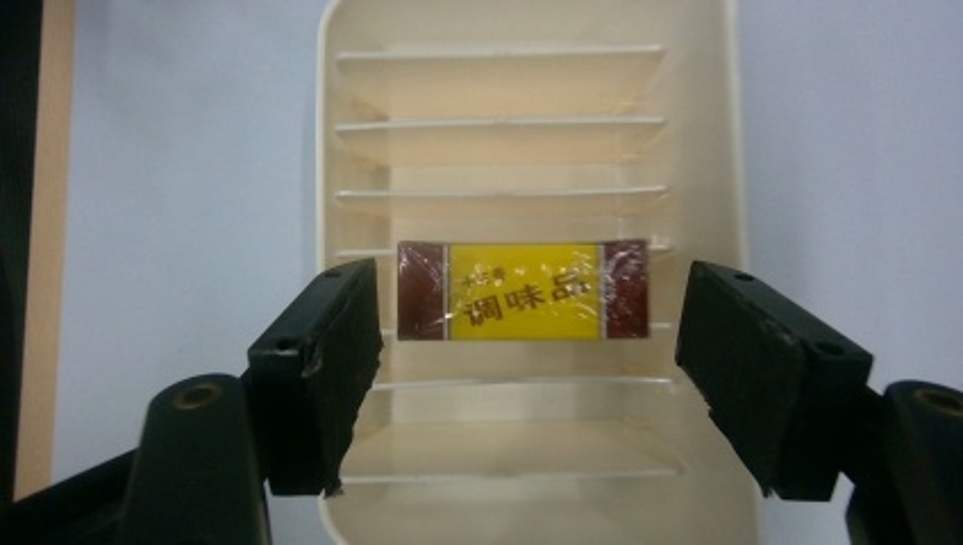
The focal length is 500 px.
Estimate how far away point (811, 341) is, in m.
0.066
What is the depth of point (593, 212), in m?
0.224
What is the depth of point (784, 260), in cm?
23.9
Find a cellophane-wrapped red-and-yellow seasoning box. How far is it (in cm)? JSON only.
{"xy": [496, 291], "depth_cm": 11.3}
